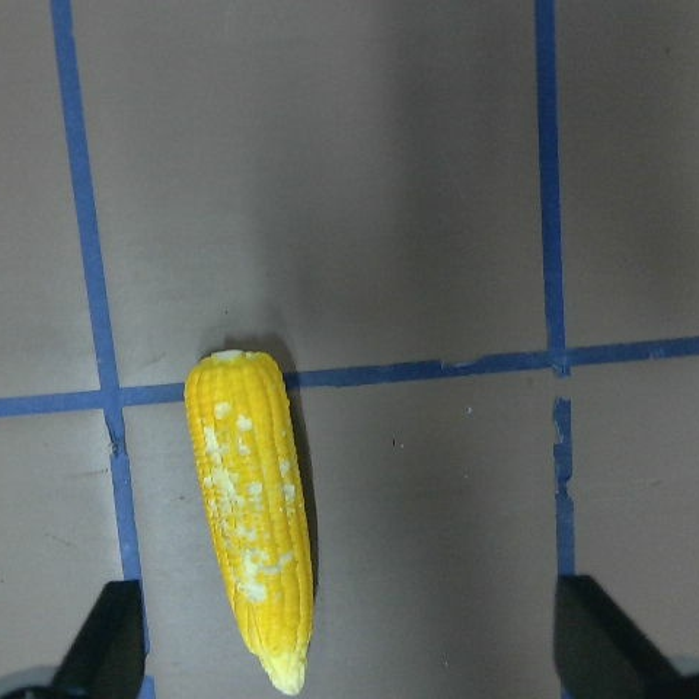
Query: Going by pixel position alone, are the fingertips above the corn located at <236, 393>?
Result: No.
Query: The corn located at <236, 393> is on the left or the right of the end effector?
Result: In the photo, the corn located at <236, 393> is found to the left of the gripper.
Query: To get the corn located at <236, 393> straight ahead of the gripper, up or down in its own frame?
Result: In the gripper's own frame, the vertical direction toward the corn located at <236, 393> is up.
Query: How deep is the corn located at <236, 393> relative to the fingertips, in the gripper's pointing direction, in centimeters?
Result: The gripper's remaining advance to be level with the corn located at <236, 393> is 15.8 centimeters.
